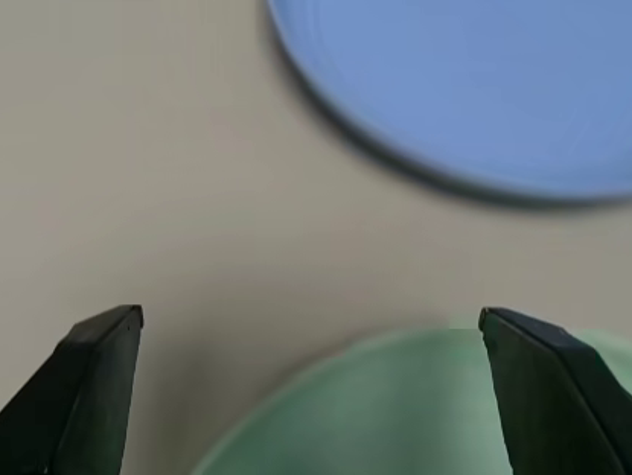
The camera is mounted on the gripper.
Q1. When you look at this photo, can you tell me which of the two, pixel <631, 442> or pixel <5, 14>, is positioned farther away from the camera that took it?
A1. pixel <5, 14>

Q2. camera to pixel <148, 169> distance pls
(in centimetres) Leave out the unit.
A2. 21.0

Q3. Range to pixel <478, 201>, in centimetres? Leave out the unit.
A3. 21.3

